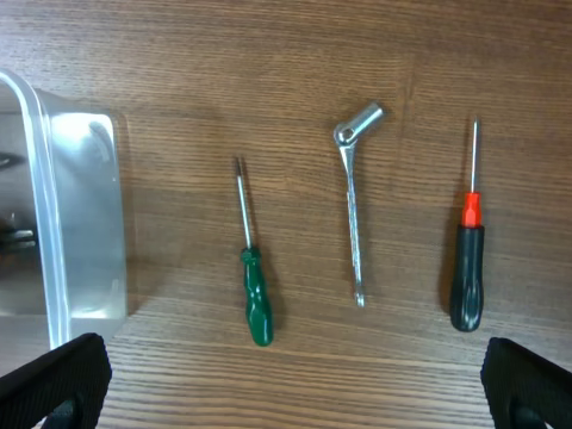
- If a reach ended at the silver wrench located at (349, 130) instead of the green screwdriver located at (259, 308), which way must the arm go to fix it, left or right?
- Left
- Which way, right or left, should the view swing so the shot moves off the red-and-black screwdriver located at (465, 305) and onto the green screwdriver located at (259, 308)?
- Left
- Pushing a blind up over this picture from the bottom, which disappears first: the silver wrench located at (349, 130) or the red-and-black screwdriver located at (465, 305)?
- The red-and-black screwdriver
- Would 'it's to the right of the silver wrench located at (349, 130)' be a correct hint for locating the red-and-black screwdriver located at (465, 305) in this photo?
- Yes
- Reading the photo as a north-up map, which of the silver wrench located at (349, 130) or the green screwdriver located at (259, 308) would you reach first when walking in from its southern edge?
- The green screwdriver
